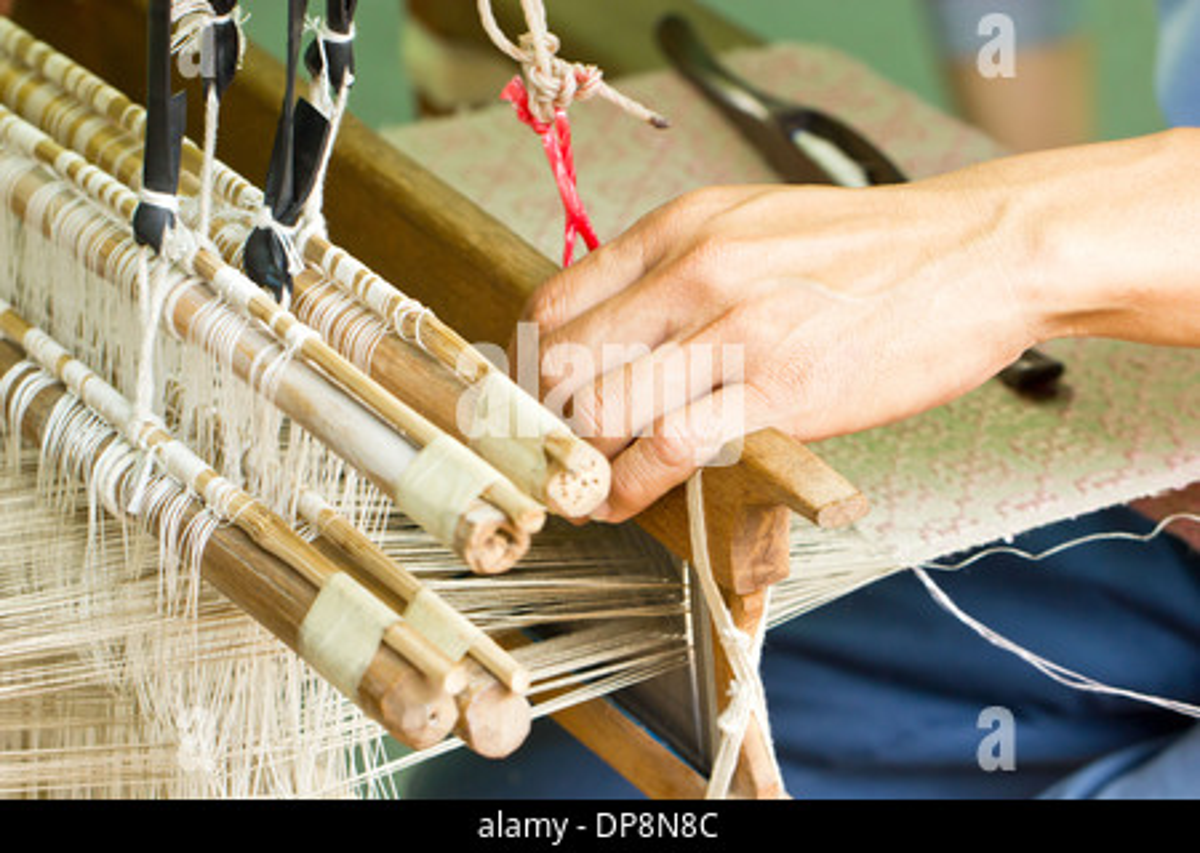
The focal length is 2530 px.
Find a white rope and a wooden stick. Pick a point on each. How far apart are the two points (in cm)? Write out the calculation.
White rope: at (734, 654), depth ~ 77.4 cm
Wooden stick: at (409, 590), depth ~ 71.3 cm
Gap across the image ~ 9.8 cm
Depth gap = 77.4 - 71.3 = 6.1 cm
Distance = sqrt(gap across the image**2 + depth gap**2) = sqrt(9.8**2 + 6.1**2) = 11.5 cm
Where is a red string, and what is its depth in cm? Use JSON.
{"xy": [558, 166], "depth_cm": 81.8}
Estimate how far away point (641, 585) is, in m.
0.86
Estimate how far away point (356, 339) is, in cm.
77.2
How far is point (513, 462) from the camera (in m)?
0.69
